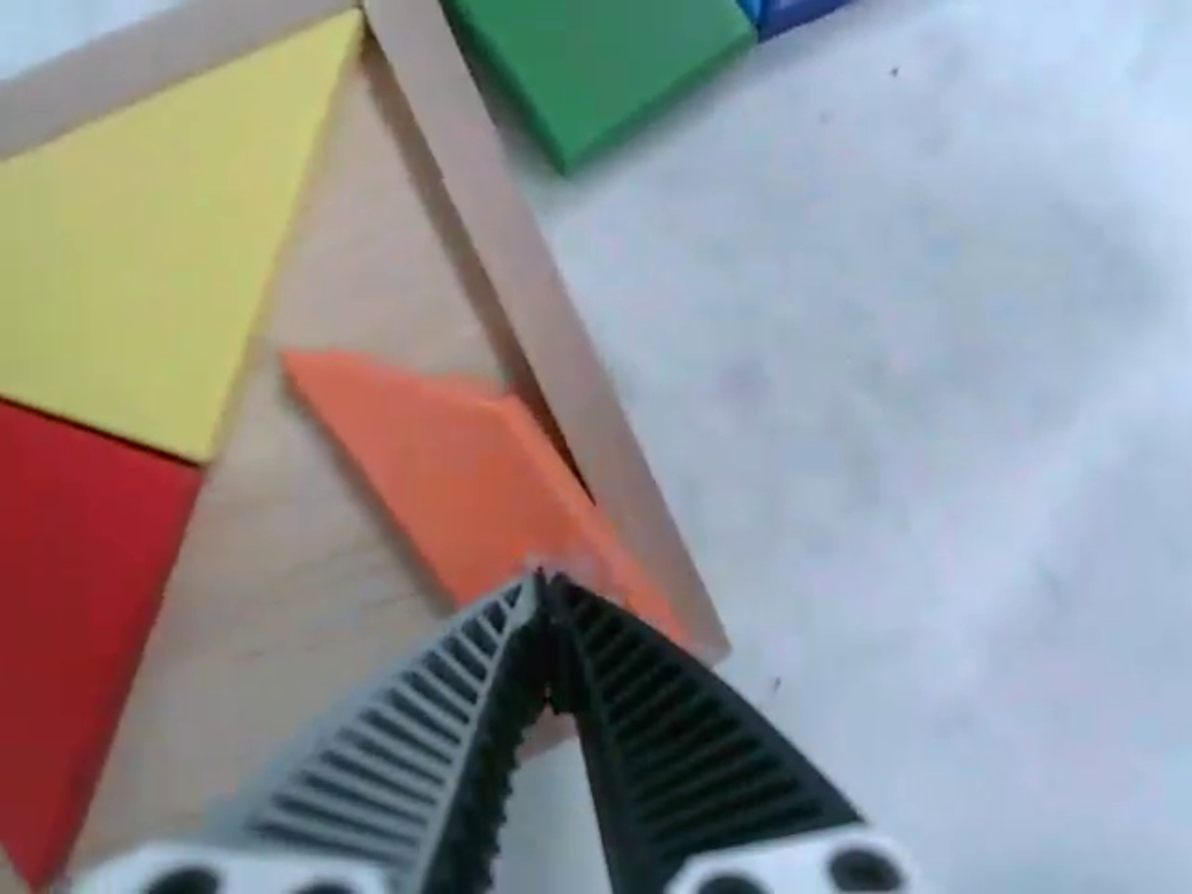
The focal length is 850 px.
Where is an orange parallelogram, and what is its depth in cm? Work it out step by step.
Position in the image: (455, 485)
Edge pixels: (414, 550), (554, 445)
Apparent span = sqrt((554 - 414)^2 + (550 - 445)^2) = 175 px
True span ≈ 2.7 cm
Distance = focal length * true span / apparent span = 850 * 2.7 / 175 = 13.1 cm
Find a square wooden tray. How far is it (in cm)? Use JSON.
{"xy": [522, 282], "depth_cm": 12.5}
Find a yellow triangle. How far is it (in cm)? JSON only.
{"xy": [168, 243], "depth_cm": 11.7}
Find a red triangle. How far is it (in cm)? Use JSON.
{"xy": [75, 615], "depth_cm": 12.1}
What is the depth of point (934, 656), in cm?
14.1
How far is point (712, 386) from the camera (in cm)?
13.4
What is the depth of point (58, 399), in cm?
11.8
